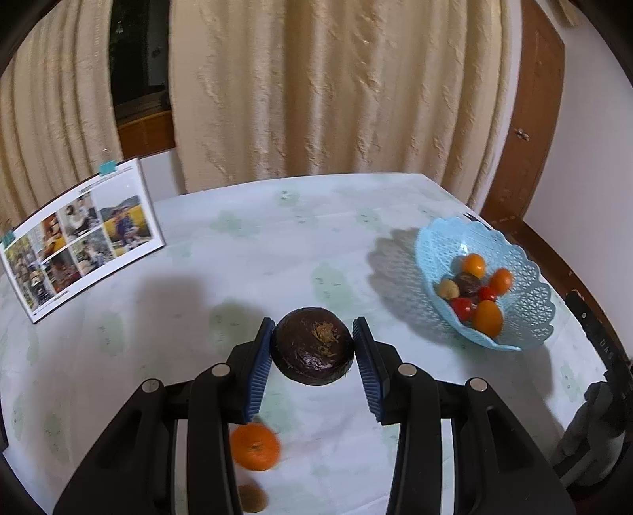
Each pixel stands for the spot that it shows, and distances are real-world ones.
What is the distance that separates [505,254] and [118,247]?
0.57 meters

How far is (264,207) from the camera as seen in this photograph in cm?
39.2

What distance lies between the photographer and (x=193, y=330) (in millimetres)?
222

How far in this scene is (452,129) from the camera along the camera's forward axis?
67.3 cm

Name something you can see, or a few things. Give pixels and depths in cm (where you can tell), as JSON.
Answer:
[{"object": "table", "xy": [245, 254], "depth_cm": 30.9}, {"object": "dark brown round fruit", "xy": [312, 346], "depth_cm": 10.2}, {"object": "light blue basket", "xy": [526, 313]}, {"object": "photo card", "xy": [78, 242]}]

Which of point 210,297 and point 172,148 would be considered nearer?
point 210,297

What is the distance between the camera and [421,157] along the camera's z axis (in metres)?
0.77

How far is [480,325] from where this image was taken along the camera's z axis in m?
0.21

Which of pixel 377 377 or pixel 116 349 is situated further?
pixel 116 349

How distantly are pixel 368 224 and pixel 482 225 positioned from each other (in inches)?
7.18

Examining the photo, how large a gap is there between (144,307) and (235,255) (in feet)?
0.45

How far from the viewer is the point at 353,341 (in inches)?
4.42

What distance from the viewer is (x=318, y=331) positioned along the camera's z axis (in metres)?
0.11

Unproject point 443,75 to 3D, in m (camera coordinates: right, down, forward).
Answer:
(0.435, -0.625, 0.552)

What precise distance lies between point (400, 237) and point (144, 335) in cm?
36.6

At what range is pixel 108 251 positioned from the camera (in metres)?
0.26

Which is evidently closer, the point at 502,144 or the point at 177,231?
the point at 177,231

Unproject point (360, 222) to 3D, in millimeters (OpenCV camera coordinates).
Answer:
(73, -62, 375)
